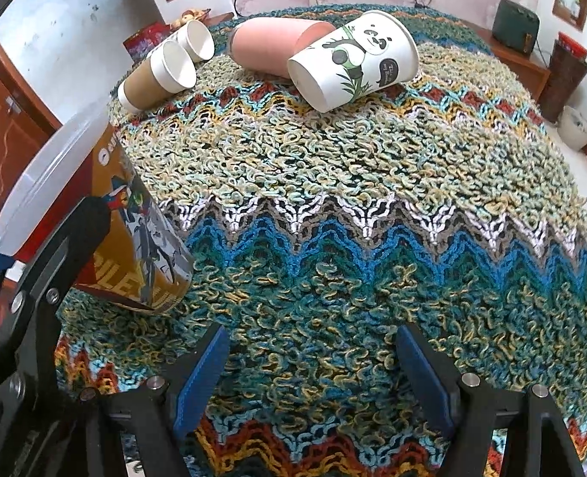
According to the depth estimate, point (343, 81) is 0.157 m from the camera.
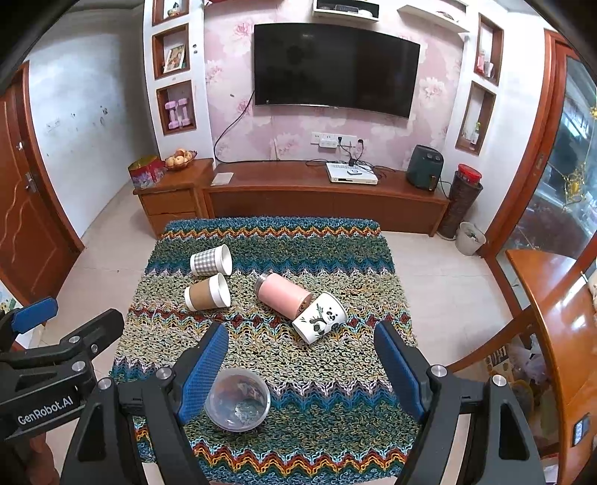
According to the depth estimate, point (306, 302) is 0.428 m from the camera.
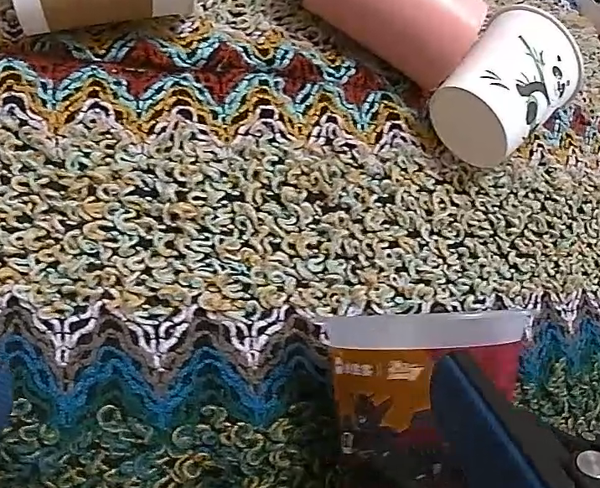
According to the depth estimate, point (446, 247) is 0.268 m from the camera.
